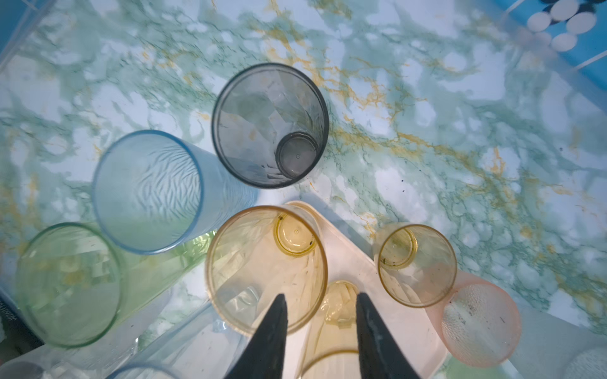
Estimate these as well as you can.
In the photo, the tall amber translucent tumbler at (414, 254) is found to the right of the gripper.
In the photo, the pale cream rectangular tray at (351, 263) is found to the right of the gripper.
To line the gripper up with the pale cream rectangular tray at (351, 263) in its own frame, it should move 42 mm right and 126 mm down.
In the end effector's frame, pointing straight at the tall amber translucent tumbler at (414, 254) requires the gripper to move down.
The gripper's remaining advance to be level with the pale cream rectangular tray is 142 mm.
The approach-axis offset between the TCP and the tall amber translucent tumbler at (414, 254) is 141 mm.
